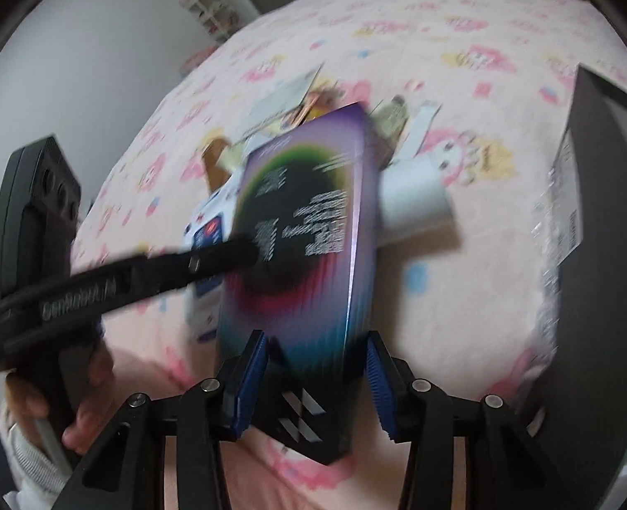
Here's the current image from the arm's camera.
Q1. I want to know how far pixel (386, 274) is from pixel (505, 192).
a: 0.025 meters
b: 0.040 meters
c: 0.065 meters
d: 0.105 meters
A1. d

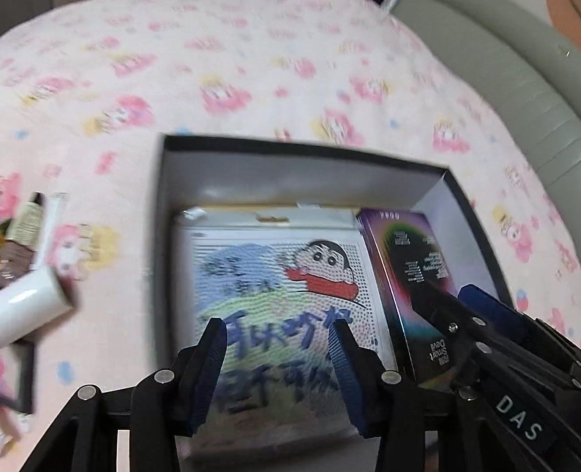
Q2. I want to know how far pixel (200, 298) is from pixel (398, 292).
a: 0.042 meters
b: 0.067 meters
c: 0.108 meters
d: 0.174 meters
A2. d

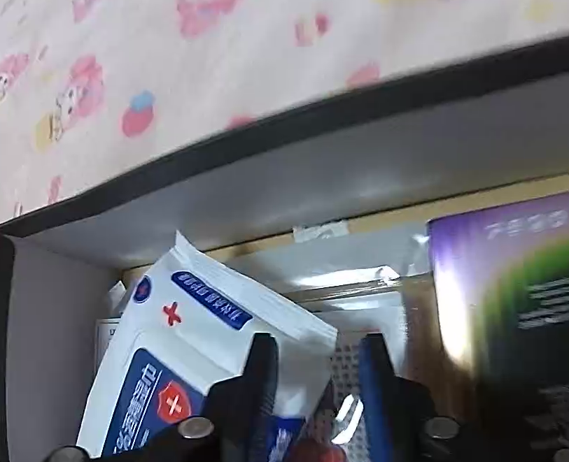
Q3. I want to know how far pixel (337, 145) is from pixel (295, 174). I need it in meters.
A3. 0.019 meters

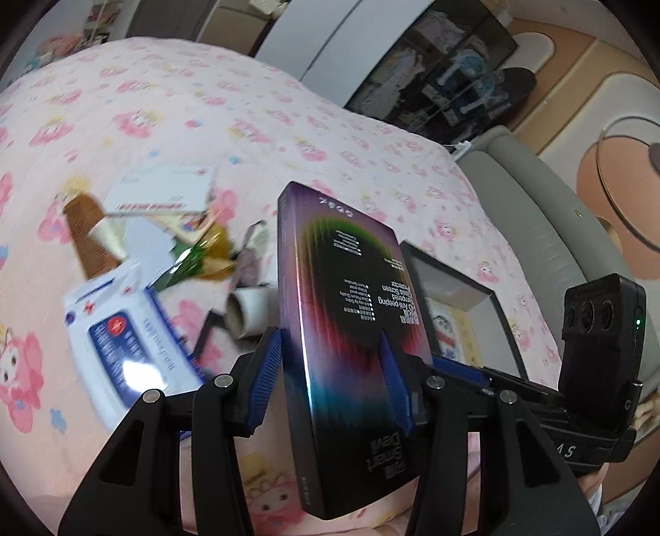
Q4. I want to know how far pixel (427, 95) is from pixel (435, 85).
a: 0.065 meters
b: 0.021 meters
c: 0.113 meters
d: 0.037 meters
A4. c

